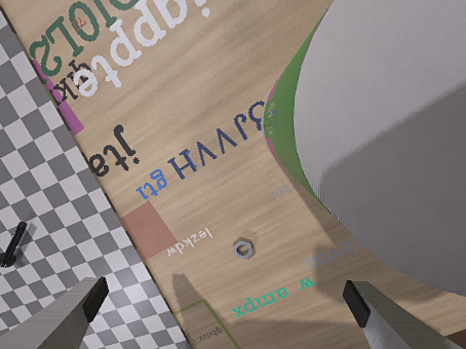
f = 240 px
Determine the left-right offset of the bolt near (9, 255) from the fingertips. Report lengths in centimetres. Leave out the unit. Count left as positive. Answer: +12.4
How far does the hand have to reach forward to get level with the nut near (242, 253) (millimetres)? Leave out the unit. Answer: 38
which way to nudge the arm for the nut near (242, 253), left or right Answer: right
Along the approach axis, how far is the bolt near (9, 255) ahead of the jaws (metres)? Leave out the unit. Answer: 0.041
